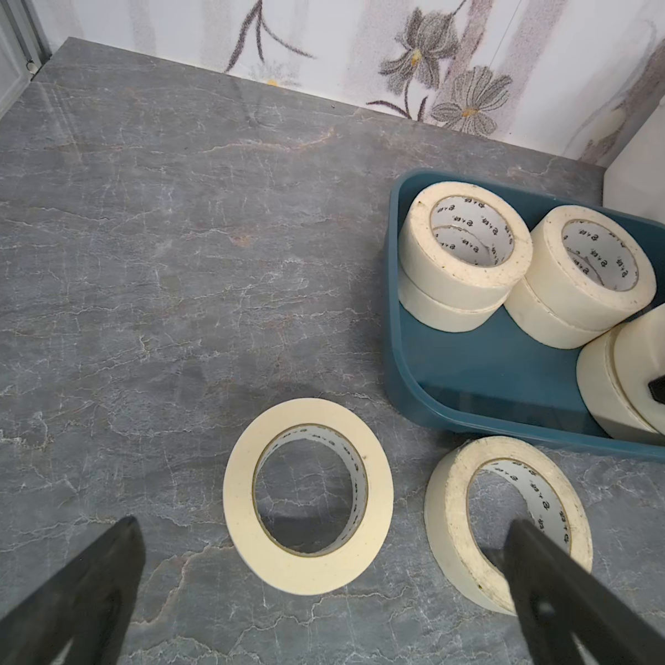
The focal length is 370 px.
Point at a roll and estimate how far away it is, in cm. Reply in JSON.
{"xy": [311, 419], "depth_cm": 27.2}
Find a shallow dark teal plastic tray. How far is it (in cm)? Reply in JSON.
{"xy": [477, 382], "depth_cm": 35.1}
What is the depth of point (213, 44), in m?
0.487
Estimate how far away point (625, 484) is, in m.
0.331
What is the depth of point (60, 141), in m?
0.400
